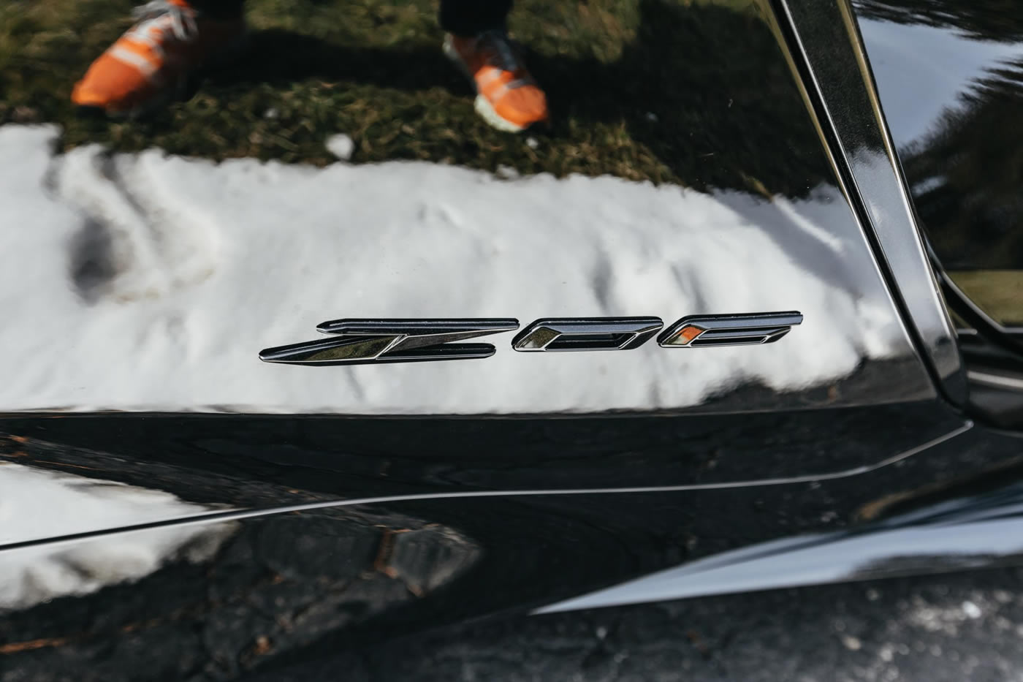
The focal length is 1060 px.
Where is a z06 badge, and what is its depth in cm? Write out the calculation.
Pixel: (529, 340)
Endpoints: (263, 352), (799, 319)
Span in the image = sqrt((799 - 263)^2 + (352 - 319)^2) = 537 px
Actual span: about 17.5 cm
Depth = focal length * actual span / span in the image = 1060 * 17.5 / 537 = 34.5 cm
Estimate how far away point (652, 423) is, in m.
0.38
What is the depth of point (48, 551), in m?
0.34
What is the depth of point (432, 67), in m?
0.34
